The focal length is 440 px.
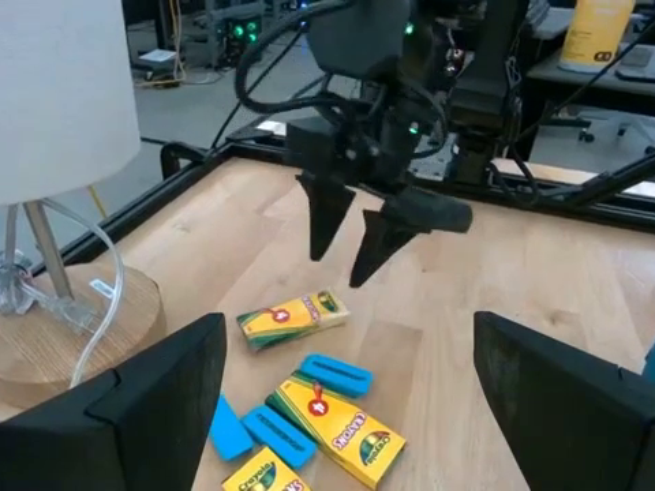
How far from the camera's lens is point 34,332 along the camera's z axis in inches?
12.80

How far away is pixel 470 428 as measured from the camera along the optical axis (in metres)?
0.323

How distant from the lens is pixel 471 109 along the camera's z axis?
0.565 metres

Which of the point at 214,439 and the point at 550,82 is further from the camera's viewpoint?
the point at 550,82

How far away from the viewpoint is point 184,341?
0.087 meters

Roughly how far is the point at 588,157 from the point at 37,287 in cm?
344.5

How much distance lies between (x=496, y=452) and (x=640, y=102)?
999 millimetres

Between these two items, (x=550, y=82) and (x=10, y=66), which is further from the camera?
(x=550, y=82)

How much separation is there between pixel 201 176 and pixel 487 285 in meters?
0.415

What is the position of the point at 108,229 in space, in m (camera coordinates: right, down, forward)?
(-0.246, -0.018, 0.482)

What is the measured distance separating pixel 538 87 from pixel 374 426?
980 millimetres

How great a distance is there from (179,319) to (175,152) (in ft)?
1.128

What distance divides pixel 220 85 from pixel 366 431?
176.39 inches

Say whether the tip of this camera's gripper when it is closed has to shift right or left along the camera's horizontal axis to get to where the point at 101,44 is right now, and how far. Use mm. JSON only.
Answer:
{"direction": "left", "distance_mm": 126}

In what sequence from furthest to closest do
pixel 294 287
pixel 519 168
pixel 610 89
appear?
1. pixel 610 89
2. pixel 519 168
3. pixel 294 287

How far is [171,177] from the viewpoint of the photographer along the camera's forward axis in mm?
601

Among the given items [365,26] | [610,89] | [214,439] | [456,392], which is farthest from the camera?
[610,89]

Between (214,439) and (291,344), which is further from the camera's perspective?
(291,344)

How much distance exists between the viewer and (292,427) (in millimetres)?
302

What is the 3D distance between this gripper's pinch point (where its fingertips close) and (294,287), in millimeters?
339

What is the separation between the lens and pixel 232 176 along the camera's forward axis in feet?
2.135

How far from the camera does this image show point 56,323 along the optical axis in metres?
0.333

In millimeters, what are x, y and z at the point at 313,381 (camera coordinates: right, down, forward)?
(-12, 104, 338)

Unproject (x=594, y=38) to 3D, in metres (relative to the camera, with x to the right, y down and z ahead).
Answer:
(0.583, -0.454, 0.996)

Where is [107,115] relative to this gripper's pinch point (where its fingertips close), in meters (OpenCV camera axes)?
(-0.130, -0.095, 0.136)

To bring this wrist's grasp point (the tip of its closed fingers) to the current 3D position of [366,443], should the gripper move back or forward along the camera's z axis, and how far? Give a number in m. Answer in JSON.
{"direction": "forward", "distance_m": 0.186}

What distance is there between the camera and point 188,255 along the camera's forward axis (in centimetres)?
48.0
